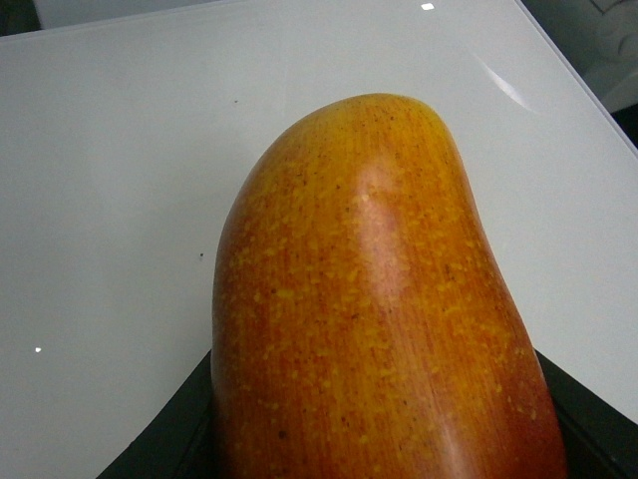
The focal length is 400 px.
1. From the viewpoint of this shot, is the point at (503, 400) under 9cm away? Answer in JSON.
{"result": true}
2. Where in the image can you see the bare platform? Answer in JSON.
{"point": [111, 200]}
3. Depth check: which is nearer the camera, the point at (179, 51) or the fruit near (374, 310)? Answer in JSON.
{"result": "fruit near (374, 310)"}
